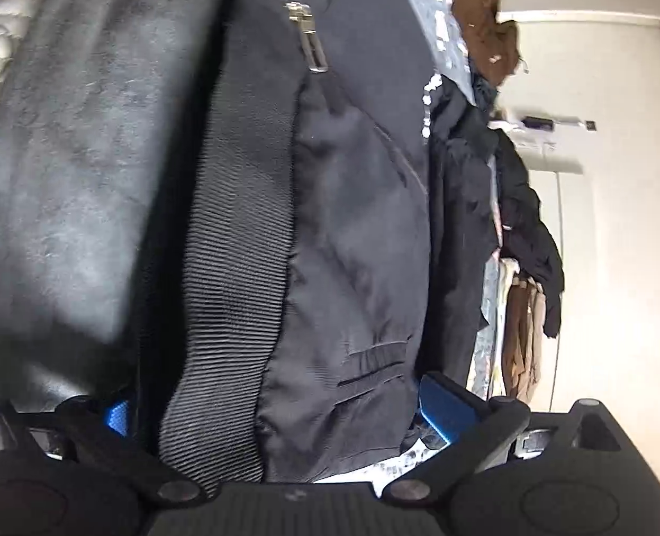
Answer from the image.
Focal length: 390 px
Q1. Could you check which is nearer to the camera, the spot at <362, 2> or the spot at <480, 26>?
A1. the spot at <362, 2>

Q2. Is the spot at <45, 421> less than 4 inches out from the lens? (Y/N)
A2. Y

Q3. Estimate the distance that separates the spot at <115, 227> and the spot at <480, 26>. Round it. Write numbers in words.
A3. fifty-four inches

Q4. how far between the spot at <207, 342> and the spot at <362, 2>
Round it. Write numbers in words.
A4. ten inches

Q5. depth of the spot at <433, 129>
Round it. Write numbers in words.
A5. eighteen inches

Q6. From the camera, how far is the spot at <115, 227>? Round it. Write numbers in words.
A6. five inches

